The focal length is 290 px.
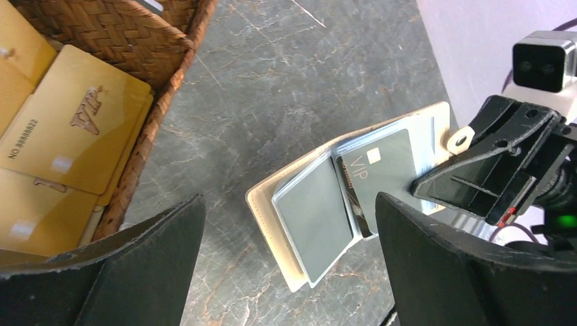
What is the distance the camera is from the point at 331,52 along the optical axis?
38.6 cm

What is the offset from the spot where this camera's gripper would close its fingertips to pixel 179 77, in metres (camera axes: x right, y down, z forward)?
(-0.061, -0.067, 0.013)

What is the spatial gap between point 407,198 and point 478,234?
1.442 ft

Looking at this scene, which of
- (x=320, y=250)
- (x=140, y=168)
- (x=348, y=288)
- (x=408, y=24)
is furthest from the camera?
(x=408, y=24)

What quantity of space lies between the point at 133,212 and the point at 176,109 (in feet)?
0.286

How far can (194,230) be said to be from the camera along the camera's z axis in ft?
0.436

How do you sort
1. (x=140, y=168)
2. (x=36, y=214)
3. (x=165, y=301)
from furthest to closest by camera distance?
(x=36, y=214), (x=140, y=168), (x=165, y=301)

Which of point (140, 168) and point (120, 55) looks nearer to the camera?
point (140, 168)

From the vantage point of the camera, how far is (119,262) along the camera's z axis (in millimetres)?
76

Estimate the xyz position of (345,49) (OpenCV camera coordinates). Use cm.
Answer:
(7.2, -15.9, 40.8)

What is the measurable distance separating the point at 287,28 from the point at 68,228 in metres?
0.287

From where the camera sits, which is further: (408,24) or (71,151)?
(408,24)

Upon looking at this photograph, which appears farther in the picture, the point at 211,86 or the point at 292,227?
the point at 211,86

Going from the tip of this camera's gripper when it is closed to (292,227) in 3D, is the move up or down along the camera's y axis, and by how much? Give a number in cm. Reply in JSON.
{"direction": "down", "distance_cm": 2.4}

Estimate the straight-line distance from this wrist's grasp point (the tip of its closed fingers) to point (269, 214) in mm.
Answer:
46

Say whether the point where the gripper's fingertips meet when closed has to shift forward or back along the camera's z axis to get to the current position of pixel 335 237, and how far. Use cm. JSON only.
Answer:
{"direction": "forward", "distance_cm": 7.7}

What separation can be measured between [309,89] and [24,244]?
282 mm

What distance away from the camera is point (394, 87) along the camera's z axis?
0.480 metres

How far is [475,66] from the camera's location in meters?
0.606

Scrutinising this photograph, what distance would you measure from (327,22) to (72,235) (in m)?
0.365

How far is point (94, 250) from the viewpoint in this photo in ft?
0.265

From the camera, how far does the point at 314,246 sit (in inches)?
8.43

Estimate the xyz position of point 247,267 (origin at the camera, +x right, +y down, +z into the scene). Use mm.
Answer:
(-40, 90, 253)

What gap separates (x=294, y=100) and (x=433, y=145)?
16.1 centimetres

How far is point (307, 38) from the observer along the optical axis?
360 mm

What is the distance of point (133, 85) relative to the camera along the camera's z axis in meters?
0.207

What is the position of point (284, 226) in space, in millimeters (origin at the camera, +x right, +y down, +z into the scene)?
(-6, 41, 192)
